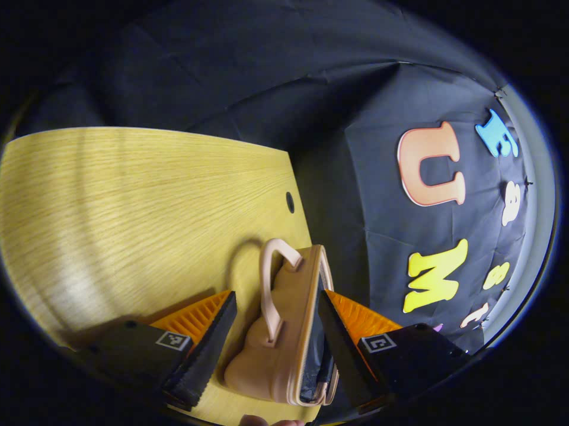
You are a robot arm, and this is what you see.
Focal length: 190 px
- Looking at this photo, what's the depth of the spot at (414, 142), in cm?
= 39.3
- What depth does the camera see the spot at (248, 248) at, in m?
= 0.207
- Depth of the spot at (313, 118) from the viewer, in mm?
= 440
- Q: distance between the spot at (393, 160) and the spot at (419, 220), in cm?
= 22.0
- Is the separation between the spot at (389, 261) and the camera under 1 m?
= Yes
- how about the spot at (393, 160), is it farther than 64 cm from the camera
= No
